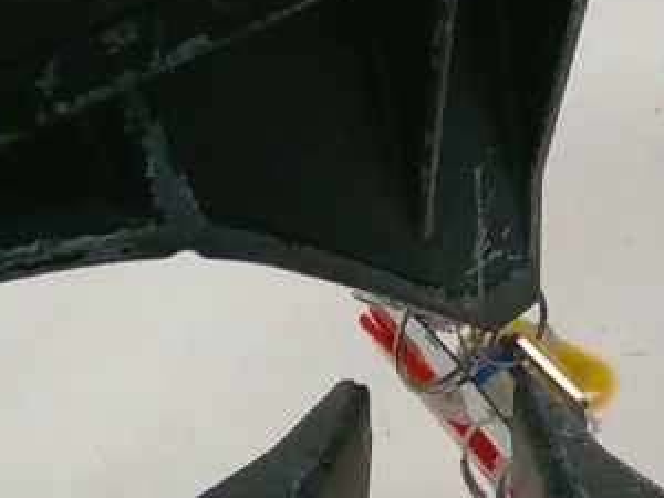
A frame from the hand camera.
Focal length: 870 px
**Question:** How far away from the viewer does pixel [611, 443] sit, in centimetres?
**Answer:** Approximately 29.8 centimetres

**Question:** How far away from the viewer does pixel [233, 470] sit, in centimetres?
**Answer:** Approximately 36.2 centimetres

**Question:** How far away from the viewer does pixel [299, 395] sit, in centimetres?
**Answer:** Approximately 37.8 centimetres

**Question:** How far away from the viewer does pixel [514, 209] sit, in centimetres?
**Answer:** Approximately 13.7 centimetres

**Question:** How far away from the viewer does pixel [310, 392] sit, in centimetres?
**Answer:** Approximately 37.6 centimetres

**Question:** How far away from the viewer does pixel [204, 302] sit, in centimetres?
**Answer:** Approximately 45.2 centimetres

